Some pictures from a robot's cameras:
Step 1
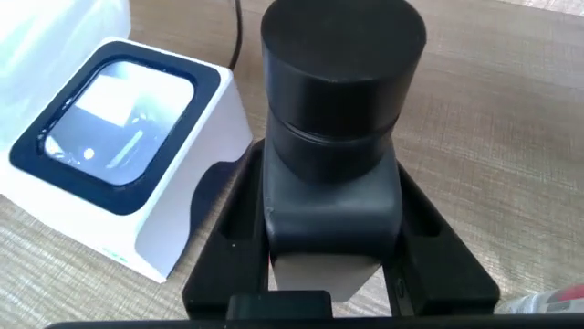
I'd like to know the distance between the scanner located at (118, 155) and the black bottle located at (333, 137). 12.6cm
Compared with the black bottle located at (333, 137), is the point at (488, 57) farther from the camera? yep
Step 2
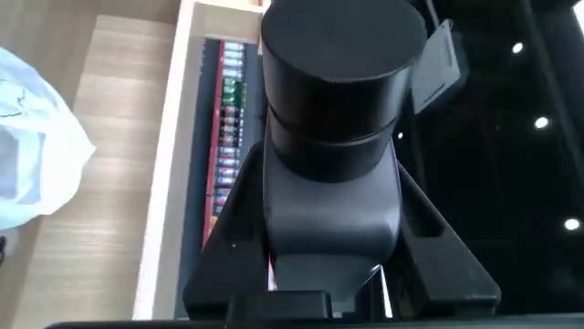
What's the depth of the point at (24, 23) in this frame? 50.2cm
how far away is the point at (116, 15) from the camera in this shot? 75.0cm
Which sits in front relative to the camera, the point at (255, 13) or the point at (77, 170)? the point at (77, 170)
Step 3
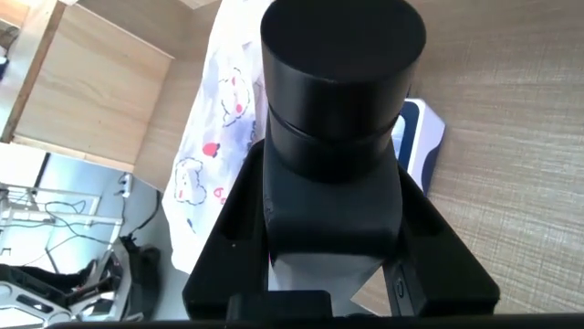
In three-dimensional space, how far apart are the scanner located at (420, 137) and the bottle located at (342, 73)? 23.7cm
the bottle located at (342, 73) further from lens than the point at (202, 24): nope
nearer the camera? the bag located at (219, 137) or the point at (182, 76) the bag located at (219, 137)
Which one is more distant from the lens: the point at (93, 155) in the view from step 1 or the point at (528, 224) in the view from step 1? the point at (528, 224) in the view from step 1
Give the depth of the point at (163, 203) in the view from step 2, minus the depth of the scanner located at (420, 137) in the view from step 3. 22.6cm
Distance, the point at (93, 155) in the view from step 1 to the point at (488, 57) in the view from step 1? 31.1cm
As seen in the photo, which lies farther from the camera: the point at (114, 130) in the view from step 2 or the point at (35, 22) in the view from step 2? the point at (114, 130) in the view from step 2
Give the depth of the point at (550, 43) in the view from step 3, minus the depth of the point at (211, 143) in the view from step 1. 10.9cm
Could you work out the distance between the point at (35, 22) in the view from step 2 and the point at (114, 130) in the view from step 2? 23.1cm
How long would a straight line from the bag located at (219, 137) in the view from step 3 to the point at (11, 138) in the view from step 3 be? 48.4cm
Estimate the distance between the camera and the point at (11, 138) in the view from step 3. 60.8cm
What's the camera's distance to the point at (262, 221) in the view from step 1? 8.6cm
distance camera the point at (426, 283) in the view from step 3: 6.9cm
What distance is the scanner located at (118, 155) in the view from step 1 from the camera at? 14.5cm
